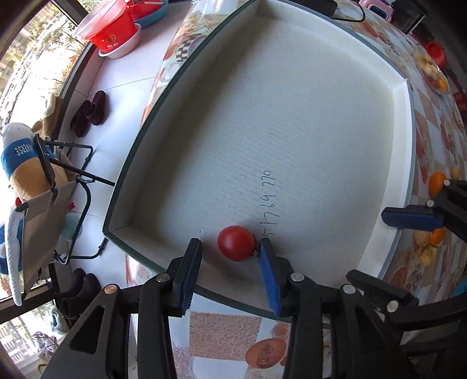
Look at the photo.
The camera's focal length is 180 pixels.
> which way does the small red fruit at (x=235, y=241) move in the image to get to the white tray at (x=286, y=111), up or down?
up
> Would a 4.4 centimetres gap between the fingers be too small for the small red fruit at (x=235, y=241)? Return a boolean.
False
